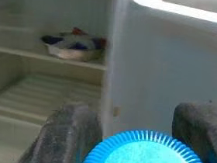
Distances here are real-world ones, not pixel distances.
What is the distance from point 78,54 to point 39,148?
2.002 ft

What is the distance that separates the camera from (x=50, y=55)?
0.695 meters

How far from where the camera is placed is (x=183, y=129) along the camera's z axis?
8.9 cm

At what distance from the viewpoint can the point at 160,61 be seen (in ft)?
1.411

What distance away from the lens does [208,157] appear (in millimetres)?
73

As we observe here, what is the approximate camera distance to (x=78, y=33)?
0.794m

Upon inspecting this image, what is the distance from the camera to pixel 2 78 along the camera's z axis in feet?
2.980

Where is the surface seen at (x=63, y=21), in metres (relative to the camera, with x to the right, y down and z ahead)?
(-0.135, -0.177, 0.932)

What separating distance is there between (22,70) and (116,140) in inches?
38.08

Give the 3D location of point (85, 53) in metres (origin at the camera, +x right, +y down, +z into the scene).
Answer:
(-0.050, -0.060, 0.676)

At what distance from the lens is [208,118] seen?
80mm

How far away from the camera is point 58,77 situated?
3.227ft

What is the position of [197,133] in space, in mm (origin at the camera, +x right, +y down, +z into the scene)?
(23, 14, 80)

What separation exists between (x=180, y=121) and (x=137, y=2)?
0.982 ft

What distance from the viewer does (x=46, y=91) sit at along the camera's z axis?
2.946 ft
